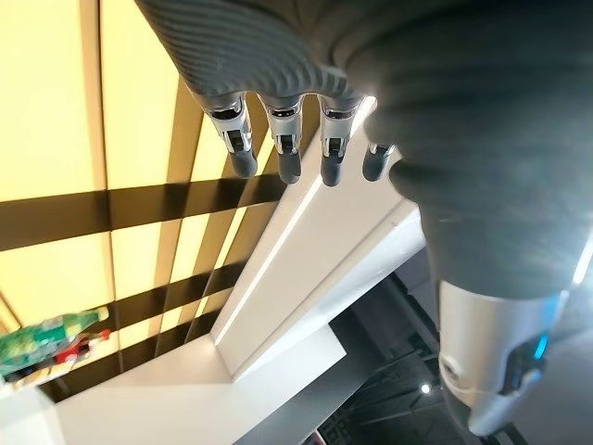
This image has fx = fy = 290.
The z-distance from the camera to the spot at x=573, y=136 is 4.9 cm.
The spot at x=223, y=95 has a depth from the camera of 9.6 cm.
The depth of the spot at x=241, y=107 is 11.5 cm.
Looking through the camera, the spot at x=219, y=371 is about 142.8 cm away.
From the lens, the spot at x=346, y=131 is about 15.1 cm away.
